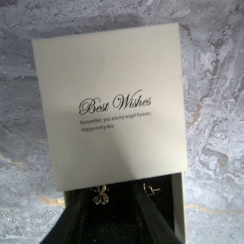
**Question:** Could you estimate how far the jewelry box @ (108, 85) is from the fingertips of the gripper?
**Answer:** 69 millimeters.

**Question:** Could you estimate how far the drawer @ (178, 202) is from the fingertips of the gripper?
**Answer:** 58 millimeters.

